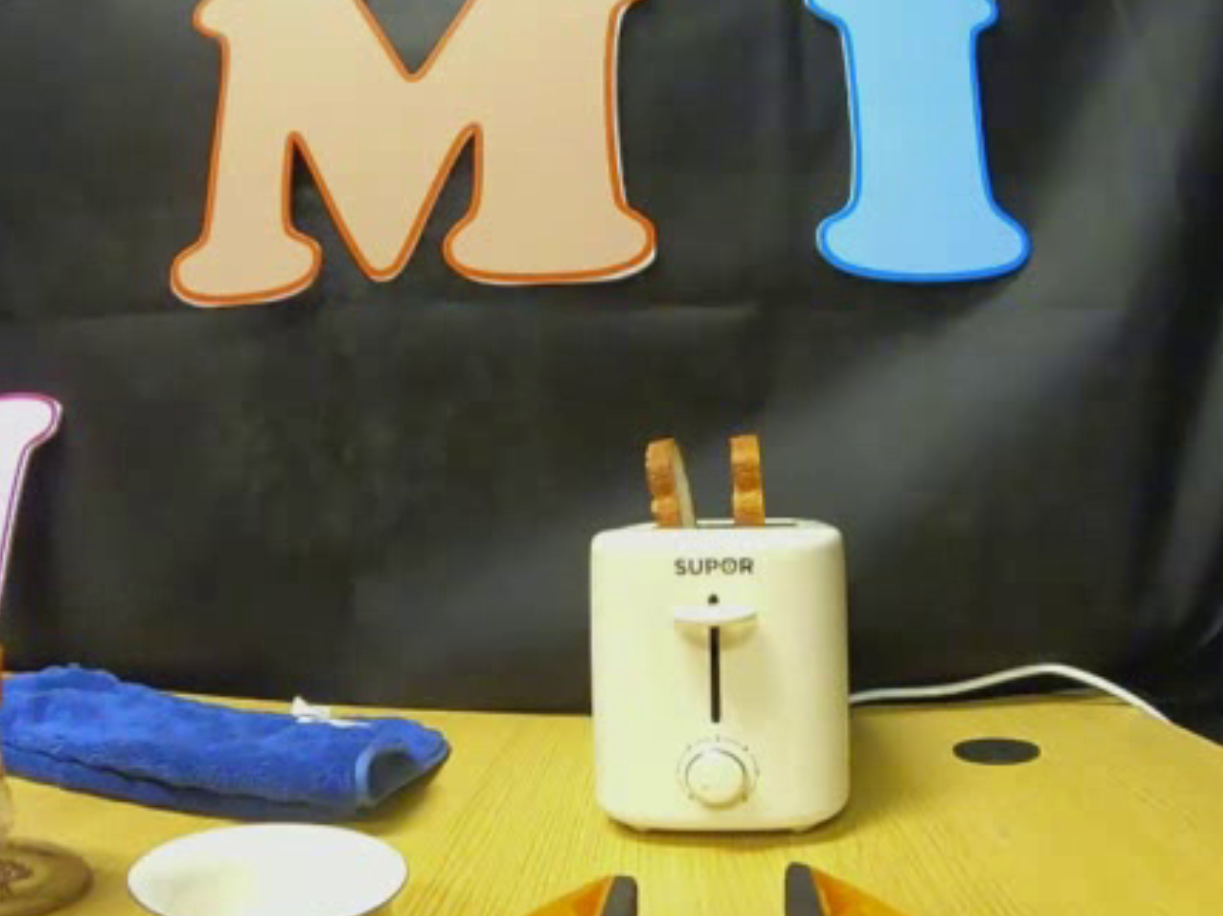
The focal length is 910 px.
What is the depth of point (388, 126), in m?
0.646
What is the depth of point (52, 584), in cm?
69.5
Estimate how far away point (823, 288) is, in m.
0.729
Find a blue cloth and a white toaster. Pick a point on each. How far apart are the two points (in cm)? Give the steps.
Blue cloth: pixel (132, 743), depth ≈ 44.8 cm
White toaster: pixel (712, 593), depth ≈ 46.6 cm
Difference across the image ≈ 36.9 cm
Depth difference = 46.6 - 44.8 = 1.8 cm
Total distance = √(difference across the image² + depth difference²) = √(36.9² + 1.8²) = 36.9 cm
